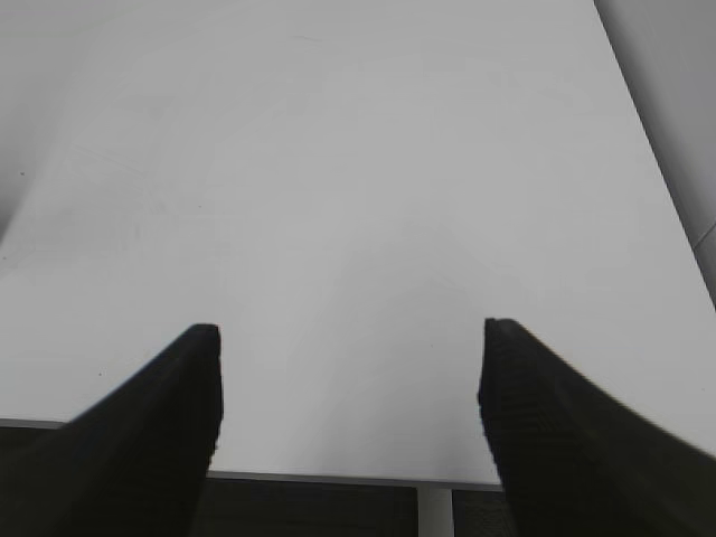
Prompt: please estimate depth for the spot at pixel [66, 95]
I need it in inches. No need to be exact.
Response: 20 in

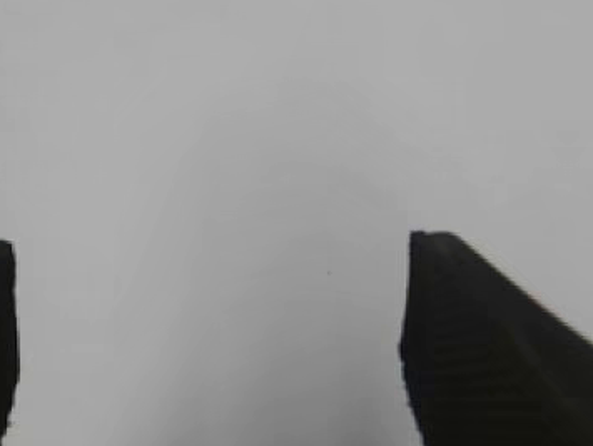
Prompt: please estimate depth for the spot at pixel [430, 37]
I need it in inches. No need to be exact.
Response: 18 in

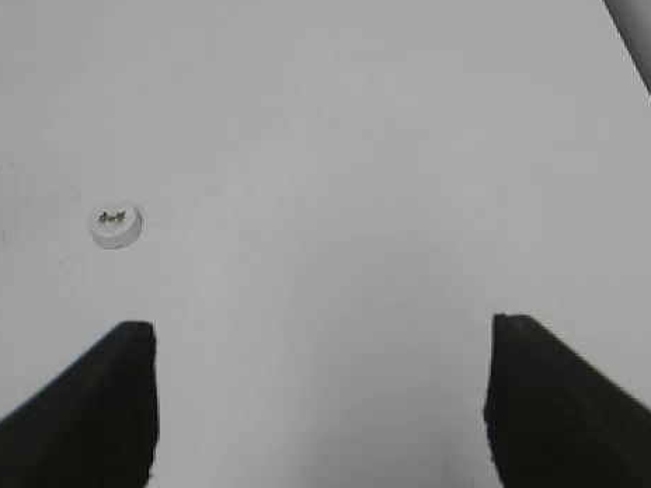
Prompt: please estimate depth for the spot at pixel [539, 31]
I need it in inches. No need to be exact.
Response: 20 in

